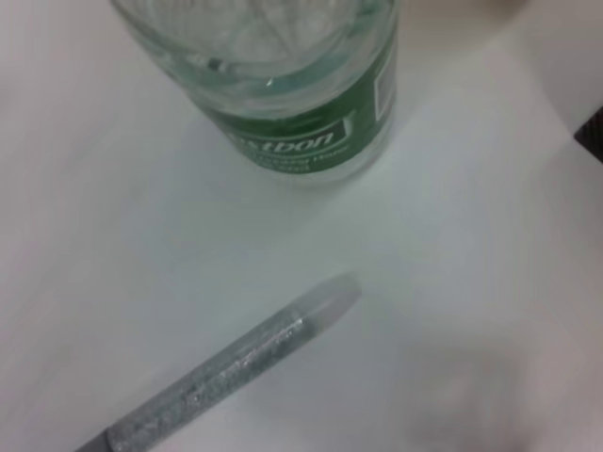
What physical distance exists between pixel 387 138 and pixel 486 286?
0.06 metres

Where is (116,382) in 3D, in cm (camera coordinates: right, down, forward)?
(-6.9, 5.6, 20.7)

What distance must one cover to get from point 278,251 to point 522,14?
4.86 inches

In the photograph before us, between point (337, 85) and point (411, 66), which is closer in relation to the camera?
point (337, 85)

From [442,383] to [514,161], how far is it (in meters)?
0.08

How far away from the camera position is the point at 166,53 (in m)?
0.11

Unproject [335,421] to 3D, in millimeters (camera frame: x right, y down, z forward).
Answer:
(10, 66, 195)

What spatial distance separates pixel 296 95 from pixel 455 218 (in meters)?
0.10

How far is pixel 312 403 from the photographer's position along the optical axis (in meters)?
0.20

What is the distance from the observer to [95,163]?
0.728 feet

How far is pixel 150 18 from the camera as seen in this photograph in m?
0.10

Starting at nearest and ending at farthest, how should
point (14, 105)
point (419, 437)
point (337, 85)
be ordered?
1. point (337, 85)
2. point (419, 437)
3. point (14, 105)

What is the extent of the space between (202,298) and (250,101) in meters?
0.11

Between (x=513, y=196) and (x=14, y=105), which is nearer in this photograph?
(x=513, y=196)

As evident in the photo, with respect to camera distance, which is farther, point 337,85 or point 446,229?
point 446,229

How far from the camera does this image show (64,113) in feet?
0.74

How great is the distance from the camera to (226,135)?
6.23 inches

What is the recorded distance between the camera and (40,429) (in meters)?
0.21

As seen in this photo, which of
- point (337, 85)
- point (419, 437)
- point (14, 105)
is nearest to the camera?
point (337, 85)

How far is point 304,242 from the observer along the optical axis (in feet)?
0.68

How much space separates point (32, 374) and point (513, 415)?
0.560 feet

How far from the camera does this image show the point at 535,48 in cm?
20.6

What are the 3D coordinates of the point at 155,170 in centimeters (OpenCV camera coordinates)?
(-5.8, -2.2, 21.8)
